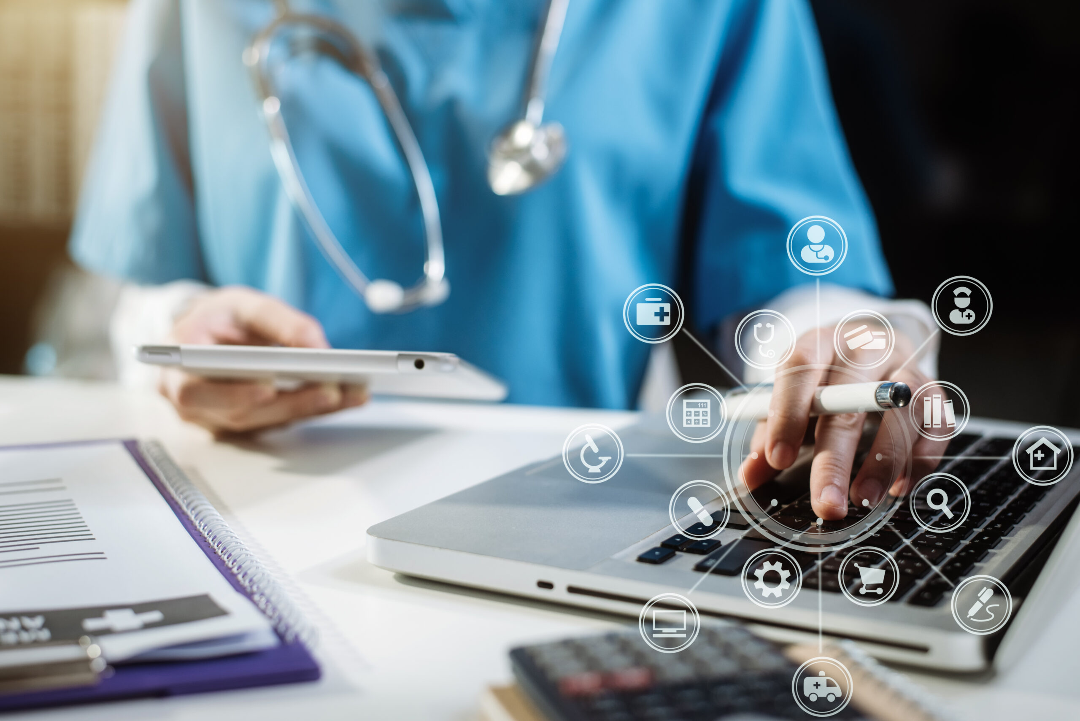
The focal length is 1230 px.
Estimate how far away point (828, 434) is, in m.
0.61
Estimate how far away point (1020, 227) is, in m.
0.74
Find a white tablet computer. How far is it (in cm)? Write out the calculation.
Location: (333, 368)
Endpoints: (135, 352), (504, 384)
Apparent span = sqrt((504 - 135)**2 + (384 - 352)**2) = 370 px
Actual span ~ 23.3 cm
Distance = focal length * actual span / apparent span = 1230 * 23.3 / 370 = 77.5 cm
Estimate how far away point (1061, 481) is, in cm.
66.6
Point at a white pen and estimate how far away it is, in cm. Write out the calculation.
Location: (828, 398)
Endpoints: (729, 405), (911, 394)
Apparent span = sqrt((911 - 729)**2 + (405 - 394)**2) = 182 px
Actual span ~ 9.0 cm
Distance = focal length * actual span / apparent span = 1230 * 9.0 / 182 = 60.8 cm
